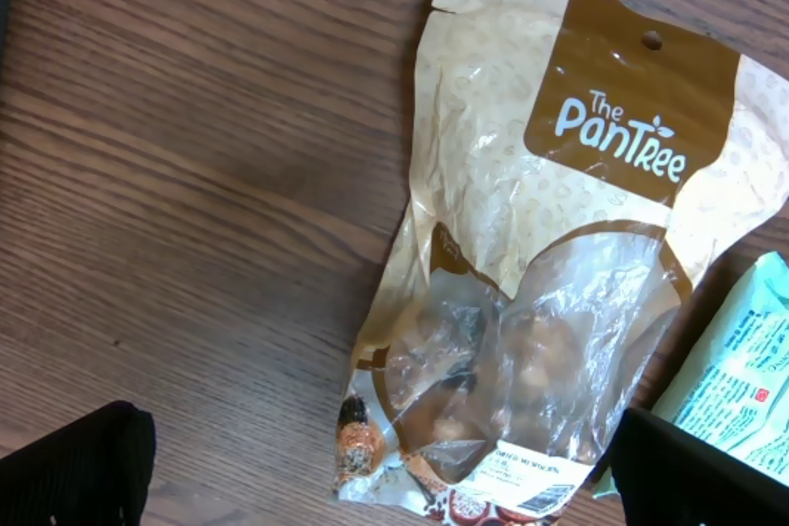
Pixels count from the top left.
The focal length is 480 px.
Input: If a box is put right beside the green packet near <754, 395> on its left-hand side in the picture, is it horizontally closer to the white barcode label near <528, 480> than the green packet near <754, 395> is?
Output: yes
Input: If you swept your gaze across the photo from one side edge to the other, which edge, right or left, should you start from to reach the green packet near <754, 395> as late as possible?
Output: left
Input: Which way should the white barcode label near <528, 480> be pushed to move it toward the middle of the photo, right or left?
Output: left
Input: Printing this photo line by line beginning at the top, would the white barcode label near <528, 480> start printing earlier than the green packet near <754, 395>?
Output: no
